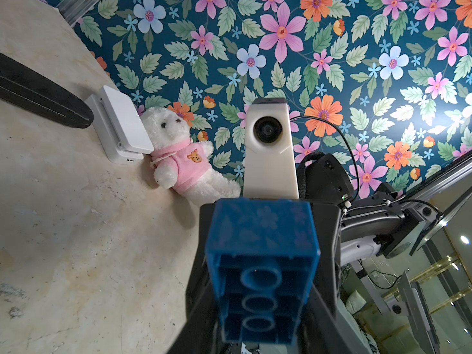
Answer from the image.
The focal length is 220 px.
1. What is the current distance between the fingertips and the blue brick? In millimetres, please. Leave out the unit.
36
